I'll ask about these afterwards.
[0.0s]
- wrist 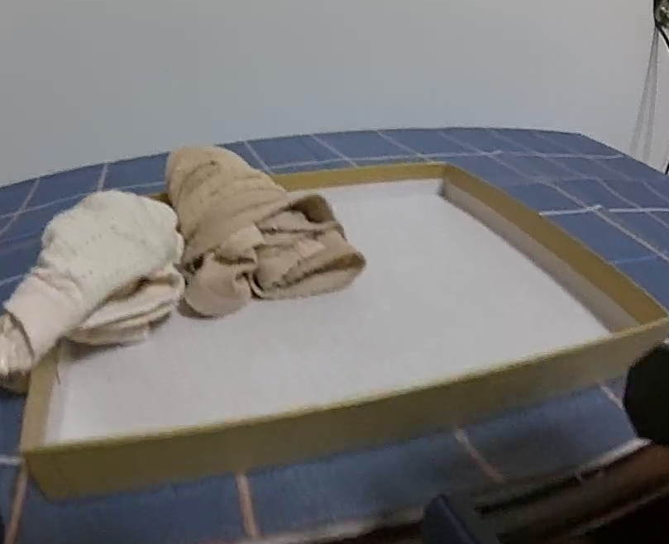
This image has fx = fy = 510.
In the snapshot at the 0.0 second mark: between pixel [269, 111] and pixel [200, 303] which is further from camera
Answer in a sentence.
I think pixel [269, 111].
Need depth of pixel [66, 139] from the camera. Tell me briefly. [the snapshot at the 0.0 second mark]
Somewhere near 22.0 inches.
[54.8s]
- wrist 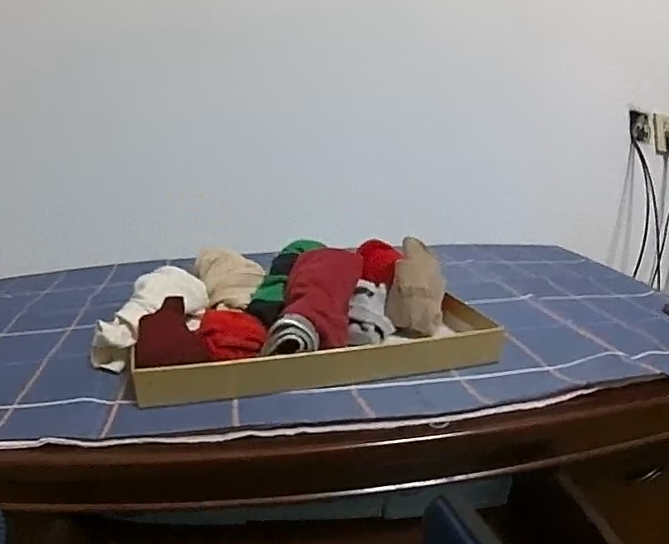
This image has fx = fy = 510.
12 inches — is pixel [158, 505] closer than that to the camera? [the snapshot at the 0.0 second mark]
Yes
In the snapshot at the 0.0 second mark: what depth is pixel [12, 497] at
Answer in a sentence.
Pixel [12, 497] sits about 5.8 inches away.
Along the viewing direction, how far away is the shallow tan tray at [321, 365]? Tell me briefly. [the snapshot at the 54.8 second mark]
Approximately 14.0 inches.
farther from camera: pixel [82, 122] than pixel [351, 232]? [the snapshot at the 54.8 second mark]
No
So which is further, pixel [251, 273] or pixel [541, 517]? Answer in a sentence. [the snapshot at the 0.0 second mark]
The more distant is pixel [251, 273].
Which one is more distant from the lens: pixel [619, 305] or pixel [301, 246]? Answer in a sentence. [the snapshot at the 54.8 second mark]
The more distant is pixel [619, 305].
